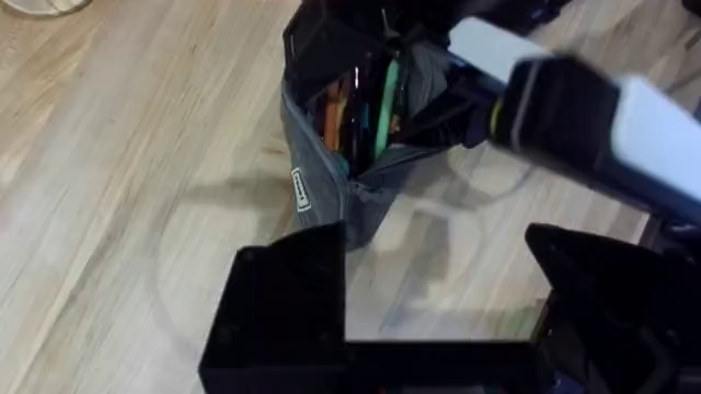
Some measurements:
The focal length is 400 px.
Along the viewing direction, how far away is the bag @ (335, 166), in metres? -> Roughly 0.311m from the viewpoint.
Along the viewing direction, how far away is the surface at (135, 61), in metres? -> Roughly 0.374m from the viewpoint.
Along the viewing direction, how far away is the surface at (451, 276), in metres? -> Roughly 0.408m from the viewpoint.
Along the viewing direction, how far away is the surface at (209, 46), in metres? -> Roughly 0.384m from the viewpoint.
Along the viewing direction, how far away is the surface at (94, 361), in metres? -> Roughly 0.362m from the viewpoint.
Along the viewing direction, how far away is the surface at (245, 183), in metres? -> Roughly 0.384m from the viewpoint.
